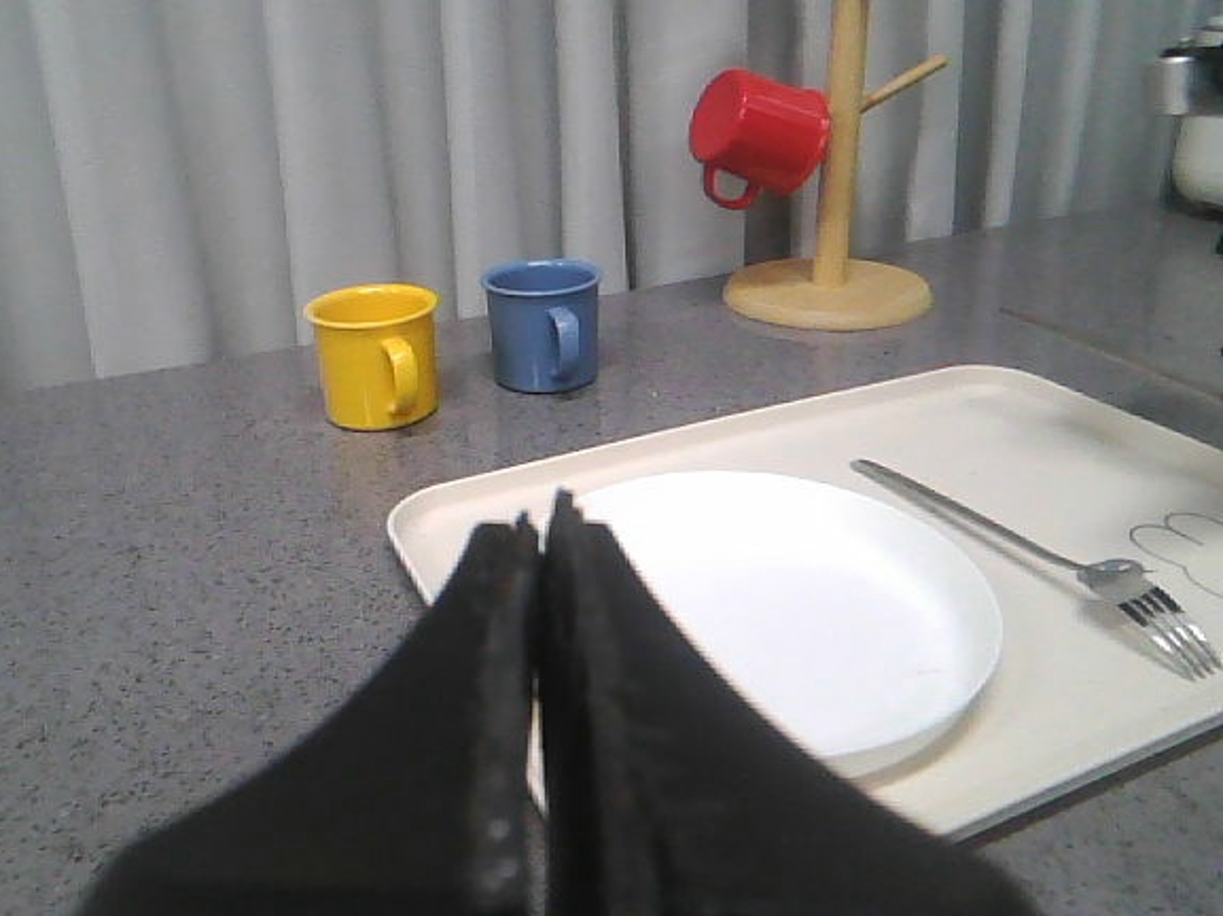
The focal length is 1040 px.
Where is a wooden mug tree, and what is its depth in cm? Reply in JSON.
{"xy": [825, 291], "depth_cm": 78.0}
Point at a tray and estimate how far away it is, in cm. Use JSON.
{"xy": [1037, 454], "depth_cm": 53.3}
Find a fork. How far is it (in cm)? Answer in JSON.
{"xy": [1118, 582], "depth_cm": 41.6}
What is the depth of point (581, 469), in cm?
52.9
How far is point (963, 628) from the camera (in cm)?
38.2
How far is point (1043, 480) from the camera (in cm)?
50.8
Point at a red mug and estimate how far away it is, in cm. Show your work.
Position in the image: (759, 130)
Opposite edges: (691, 126), (818, 162)
Span in the image = sqrt((818 - 691)^2 + (162 - 126)^2) = 132 px
Actual span: about 9.2 cm
Distance from the camera = focal length * actual span / span in the image = 1040 * 9.2 / 132 = 72.5 cm
